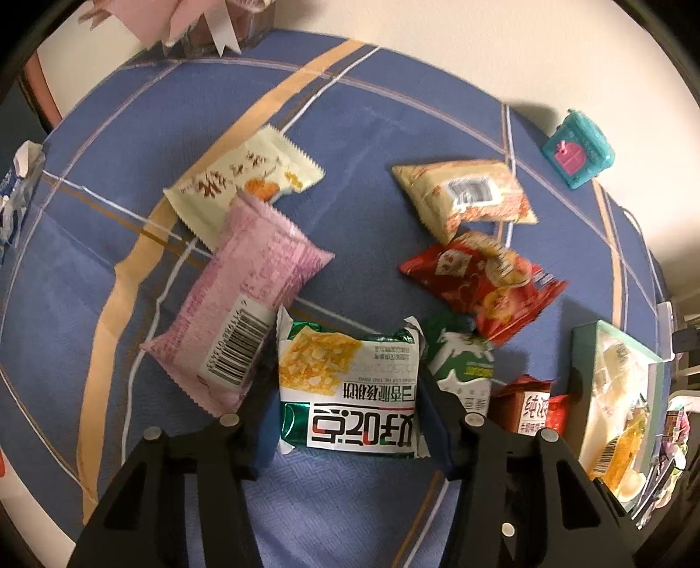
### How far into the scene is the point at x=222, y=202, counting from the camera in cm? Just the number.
13.5

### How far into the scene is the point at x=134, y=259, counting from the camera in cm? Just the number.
13.4

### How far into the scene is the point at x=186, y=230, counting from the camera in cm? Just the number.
14.4

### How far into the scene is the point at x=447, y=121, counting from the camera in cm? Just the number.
21.3

